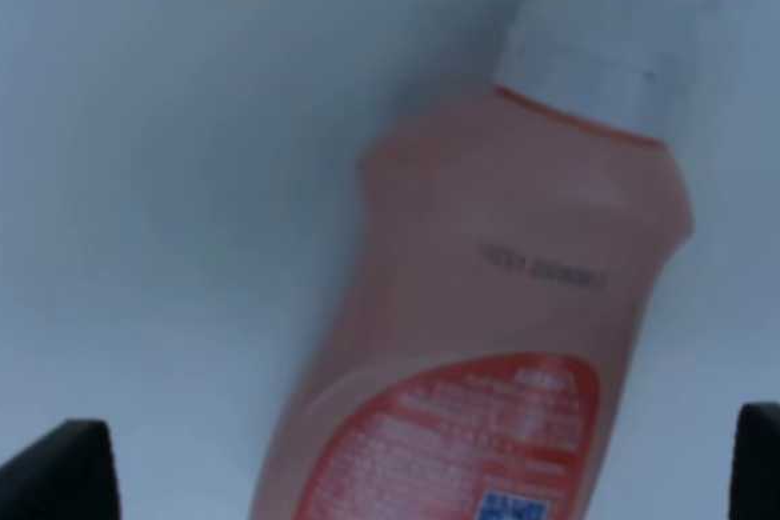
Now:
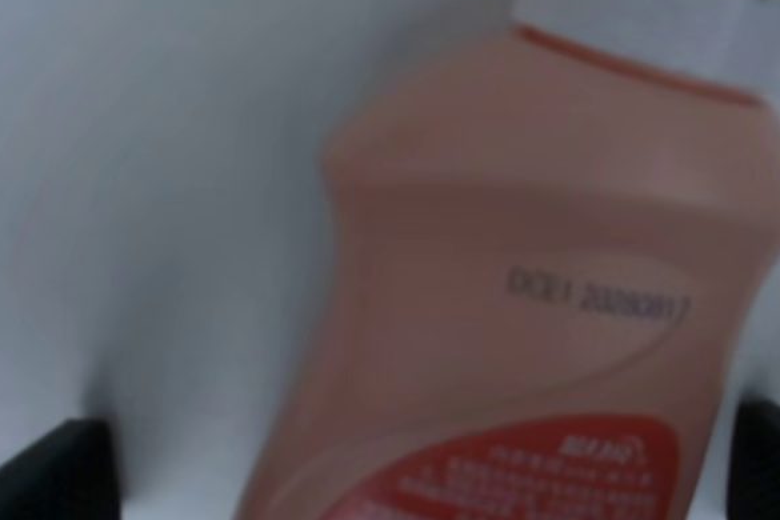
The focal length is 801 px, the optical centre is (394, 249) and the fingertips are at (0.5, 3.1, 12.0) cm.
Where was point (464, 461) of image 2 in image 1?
[447, 384]
